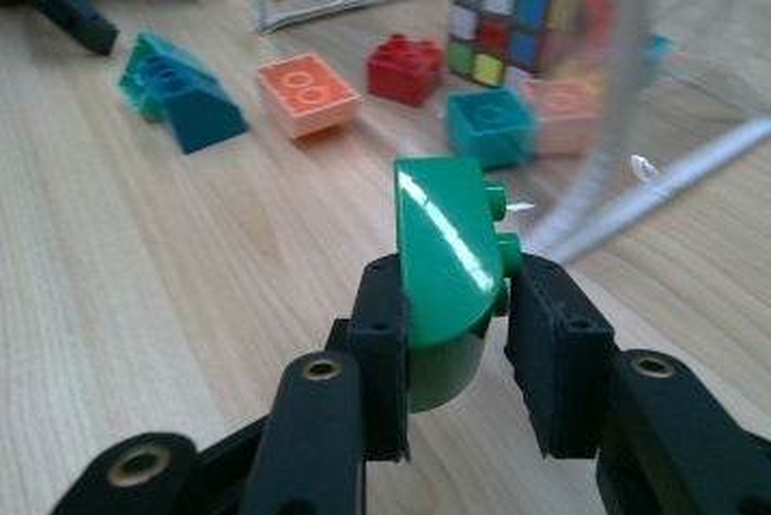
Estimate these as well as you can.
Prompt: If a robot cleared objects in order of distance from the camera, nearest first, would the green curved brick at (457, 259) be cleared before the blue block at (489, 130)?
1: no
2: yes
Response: 2: yes

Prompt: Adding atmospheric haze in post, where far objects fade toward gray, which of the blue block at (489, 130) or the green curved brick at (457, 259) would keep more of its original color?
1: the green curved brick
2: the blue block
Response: 1: the green curved brick

